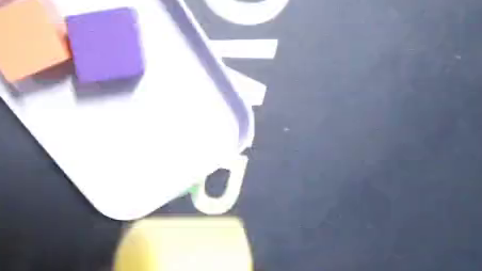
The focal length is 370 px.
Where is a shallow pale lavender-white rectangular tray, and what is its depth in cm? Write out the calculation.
Position in the image: (176, 72)
Endpoints: (33, 134), (192, 16)
Size in pixels = √((192 - 33)² + (134 - 16)²) = 198 px
Real size ≈ 8.8 cm
Distance = focal length · real size / size in pixels = 370 · 8.8 / 198 = 16.4 cm
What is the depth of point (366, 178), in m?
0.191
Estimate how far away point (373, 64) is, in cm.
17.6
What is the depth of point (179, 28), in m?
0.165
